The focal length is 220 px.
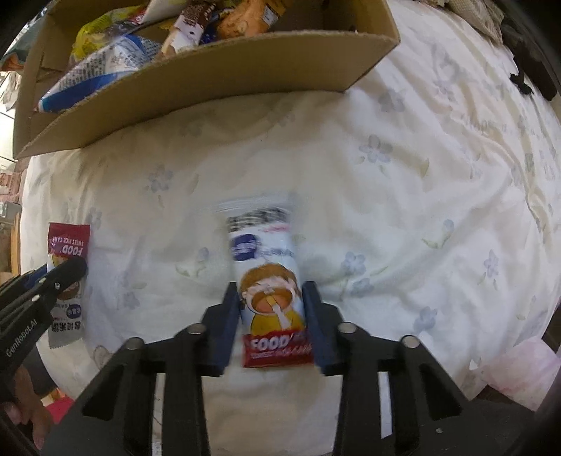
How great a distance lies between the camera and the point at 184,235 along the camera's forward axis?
0.427 ft

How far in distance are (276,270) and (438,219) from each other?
11.0 cm

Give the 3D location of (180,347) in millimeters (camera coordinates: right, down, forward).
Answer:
(-33, 41, 65)

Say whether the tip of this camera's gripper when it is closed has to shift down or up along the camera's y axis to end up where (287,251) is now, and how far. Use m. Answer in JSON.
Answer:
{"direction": "up", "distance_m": 0.027}

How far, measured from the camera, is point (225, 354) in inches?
2.78

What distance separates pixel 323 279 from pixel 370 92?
142 millimetres

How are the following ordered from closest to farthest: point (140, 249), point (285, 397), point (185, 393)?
point (185, 393)
point (285, 397)
point (140, 249)

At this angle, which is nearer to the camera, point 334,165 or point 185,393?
point 185,393

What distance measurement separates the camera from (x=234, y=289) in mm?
110

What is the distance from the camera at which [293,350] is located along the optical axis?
99 millimetres

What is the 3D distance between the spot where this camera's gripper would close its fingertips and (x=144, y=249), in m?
0.09

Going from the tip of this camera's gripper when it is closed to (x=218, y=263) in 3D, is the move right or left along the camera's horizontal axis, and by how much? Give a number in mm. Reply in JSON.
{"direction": "left", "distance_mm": 33}

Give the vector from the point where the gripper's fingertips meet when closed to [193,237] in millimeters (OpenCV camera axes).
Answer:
(-50, -33, 0)

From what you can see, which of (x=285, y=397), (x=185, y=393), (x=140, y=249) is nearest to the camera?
(x=185, y=393)

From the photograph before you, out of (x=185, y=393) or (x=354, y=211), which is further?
(x=354, y=211)

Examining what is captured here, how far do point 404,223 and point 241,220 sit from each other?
0.10m

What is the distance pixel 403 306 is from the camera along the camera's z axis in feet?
0.35

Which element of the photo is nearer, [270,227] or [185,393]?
[185,393]

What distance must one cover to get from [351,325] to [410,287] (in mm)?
60

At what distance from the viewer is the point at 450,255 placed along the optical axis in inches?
4.18

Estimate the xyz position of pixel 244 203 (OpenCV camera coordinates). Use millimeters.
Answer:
(-16, -17, 126)

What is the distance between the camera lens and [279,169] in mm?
128

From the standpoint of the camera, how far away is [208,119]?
0.450 feet

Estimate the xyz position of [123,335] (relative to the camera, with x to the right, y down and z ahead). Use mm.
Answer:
(-115, 79, 124)

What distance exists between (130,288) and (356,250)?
6.06 inches

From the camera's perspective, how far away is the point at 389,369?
2.47 inches

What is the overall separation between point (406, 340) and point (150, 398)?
0.10 m
